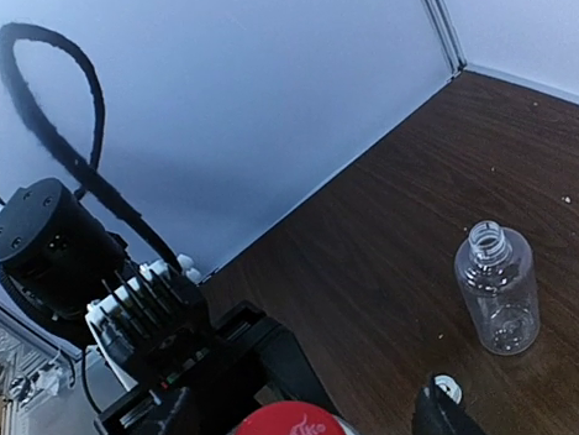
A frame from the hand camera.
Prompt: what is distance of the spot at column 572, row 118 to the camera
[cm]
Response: It's about 52.0 centimetres away.

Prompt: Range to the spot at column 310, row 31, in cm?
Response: Somewhere near 65.5 centimetres.

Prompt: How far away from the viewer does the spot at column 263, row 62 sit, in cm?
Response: It's roughly 64.7 centimetres from the lens.

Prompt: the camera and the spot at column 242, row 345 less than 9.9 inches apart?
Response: yes

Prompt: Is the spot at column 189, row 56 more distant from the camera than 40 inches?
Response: no

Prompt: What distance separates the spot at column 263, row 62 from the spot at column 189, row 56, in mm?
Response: Straight line: 123 millimetres.

